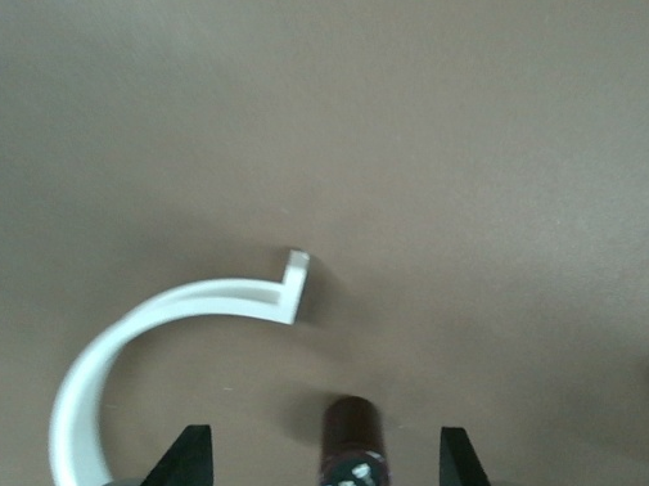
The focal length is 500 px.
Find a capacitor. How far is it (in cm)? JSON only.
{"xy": [352, 453], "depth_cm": 20.0}
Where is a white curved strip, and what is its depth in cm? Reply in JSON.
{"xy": [100, 351], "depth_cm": 21.1}
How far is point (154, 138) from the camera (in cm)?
21.3
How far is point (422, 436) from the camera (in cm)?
24.8
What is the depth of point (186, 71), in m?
0.21
